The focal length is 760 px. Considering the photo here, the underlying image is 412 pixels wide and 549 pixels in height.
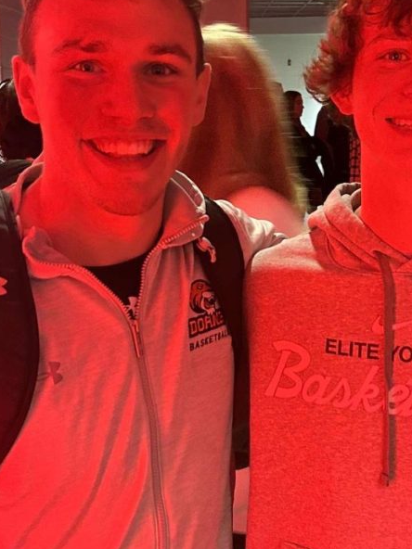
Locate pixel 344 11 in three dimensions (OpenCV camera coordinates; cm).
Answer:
(21, -41, 113)

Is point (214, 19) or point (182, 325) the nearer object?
point (182, 325)

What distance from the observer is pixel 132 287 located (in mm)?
1032

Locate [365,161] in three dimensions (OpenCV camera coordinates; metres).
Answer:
(0.24, -0.17, 1.10)

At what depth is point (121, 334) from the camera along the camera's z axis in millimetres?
985

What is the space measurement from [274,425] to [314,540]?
0.16 m

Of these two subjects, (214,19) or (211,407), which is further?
(214,19)

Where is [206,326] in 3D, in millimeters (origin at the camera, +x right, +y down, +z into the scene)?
(2, 72, 1057)

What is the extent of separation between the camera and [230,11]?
489 centimetres

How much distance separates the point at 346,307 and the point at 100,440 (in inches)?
14.4

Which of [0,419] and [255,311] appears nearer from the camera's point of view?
[0,419]

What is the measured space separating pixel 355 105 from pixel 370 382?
0.41 m

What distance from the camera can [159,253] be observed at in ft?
3.45

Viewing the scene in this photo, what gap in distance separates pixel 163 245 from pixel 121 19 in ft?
1.01

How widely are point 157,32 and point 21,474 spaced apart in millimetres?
587

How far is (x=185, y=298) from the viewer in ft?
3.46

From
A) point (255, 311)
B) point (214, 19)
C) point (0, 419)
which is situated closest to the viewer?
point (0, 419)

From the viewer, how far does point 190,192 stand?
1.14 metres

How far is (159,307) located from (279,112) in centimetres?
87

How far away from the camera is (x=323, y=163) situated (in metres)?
5.49

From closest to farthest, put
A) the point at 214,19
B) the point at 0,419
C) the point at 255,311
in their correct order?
the point at 0,419
the point at 255,311
the point at 214,19

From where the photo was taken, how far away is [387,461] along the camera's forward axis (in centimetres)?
100

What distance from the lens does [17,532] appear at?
3.16 ft
